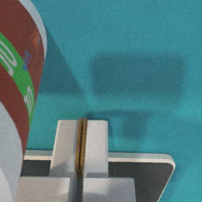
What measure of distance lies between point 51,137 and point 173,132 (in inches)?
3.27

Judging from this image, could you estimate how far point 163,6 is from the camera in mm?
110

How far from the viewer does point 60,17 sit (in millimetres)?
107

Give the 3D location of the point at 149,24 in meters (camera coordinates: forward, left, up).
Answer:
(0.114, -0.024, 0.038)

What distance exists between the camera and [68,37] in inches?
4.45

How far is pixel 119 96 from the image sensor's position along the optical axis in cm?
13.6

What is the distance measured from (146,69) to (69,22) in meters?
0.049

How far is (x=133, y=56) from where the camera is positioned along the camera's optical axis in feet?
0.402

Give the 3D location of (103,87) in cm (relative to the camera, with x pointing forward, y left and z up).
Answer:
(13.1, -0.2, 0.8)

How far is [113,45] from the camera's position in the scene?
11.8 cm

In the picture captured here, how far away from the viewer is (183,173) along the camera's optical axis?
18.5cm

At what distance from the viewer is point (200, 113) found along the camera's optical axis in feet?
0.494

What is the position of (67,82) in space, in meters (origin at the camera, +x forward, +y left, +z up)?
(0.127, 0.019, 0.010)

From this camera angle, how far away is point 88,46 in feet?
0.382
